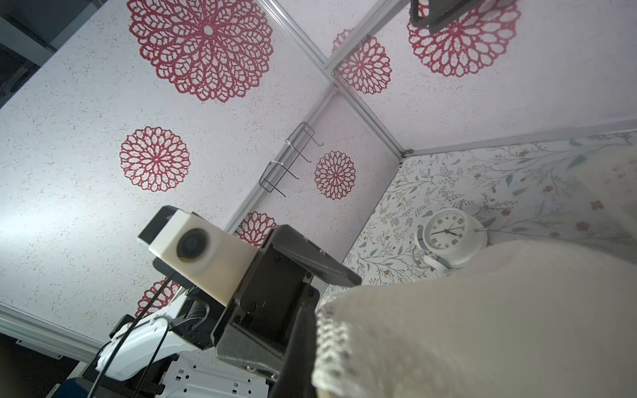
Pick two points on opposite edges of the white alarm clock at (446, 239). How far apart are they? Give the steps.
Physical span ≈ 10.5 cm
Opposite edges: (432, 252), (473, 217)
Span in pixels = √((473 − 432)² + (252 − 217)²) = 54 px
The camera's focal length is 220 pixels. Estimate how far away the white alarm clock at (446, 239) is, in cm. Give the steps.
Depth = focal length × physical span ÷ span in pixels = 220 × 10.5 ÷ 54 = 42.8 cm
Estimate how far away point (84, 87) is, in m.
0.563
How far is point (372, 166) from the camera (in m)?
0.893
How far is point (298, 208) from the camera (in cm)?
79.5
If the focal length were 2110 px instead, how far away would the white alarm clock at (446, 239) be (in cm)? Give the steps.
Depth = focal length × physical span ÷ span in pixels = 2110 × 10.5 ÷ 54 = 410.3 cm
